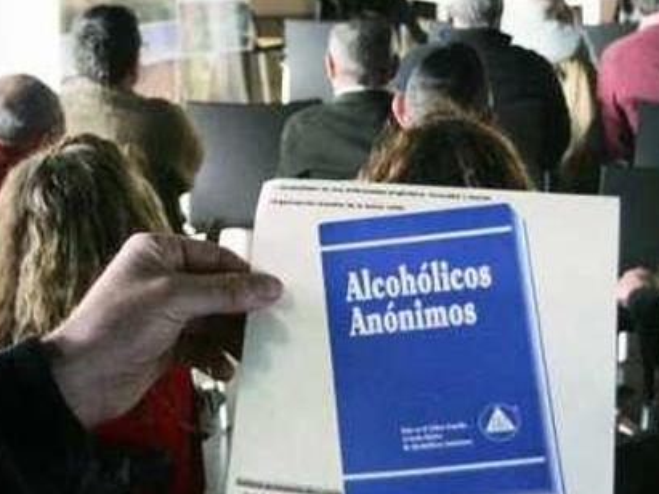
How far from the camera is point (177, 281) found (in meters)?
1.13

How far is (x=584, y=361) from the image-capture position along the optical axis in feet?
3.86

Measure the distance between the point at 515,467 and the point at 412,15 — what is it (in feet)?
30.0

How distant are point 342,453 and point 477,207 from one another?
0.65ft

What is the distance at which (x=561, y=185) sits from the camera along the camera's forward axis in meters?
5.10

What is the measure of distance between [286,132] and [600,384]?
11.7 feet

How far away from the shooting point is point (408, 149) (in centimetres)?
309

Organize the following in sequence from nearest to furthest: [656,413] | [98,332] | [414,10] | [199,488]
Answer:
[98,332] < [656,413] < [199,488] < [414,10]

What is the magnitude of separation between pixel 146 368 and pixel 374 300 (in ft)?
0.55

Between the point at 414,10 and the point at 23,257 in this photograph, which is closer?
the point at 23,257

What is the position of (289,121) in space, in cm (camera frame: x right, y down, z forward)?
(-12, -36, 478)

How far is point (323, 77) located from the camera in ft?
24.9

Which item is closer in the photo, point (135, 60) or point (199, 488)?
point (199, 488)

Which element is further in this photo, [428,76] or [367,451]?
[428,76]

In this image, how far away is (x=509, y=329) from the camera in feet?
3.86

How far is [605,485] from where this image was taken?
1194 millimetres

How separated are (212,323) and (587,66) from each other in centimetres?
509

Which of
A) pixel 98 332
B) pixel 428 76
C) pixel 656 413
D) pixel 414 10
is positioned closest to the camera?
pixel 98 332

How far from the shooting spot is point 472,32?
5479 mm

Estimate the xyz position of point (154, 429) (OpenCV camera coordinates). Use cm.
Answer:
(-30, 31, 279)

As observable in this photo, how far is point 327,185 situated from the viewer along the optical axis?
1163 mm

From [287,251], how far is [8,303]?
167 cm

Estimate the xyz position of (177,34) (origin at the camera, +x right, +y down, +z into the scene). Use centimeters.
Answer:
(-60, -84, 650)
